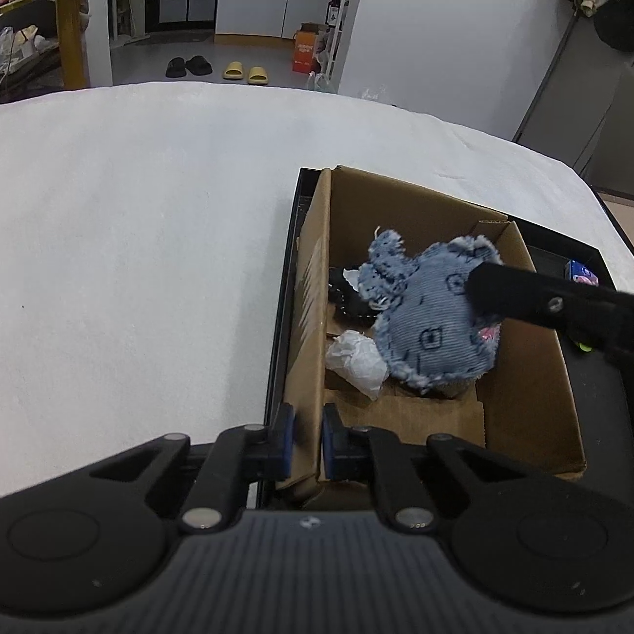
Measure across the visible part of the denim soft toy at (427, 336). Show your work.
Physical size ≈ 8.4 cm
Edges: (425, 392), (431, 245)
Size in the image = √((431 − 425)² + (392 − 245)²) = 147 px
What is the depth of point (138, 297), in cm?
24.9
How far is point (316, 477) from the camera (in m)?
0.11
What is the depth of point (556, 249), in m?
0.35
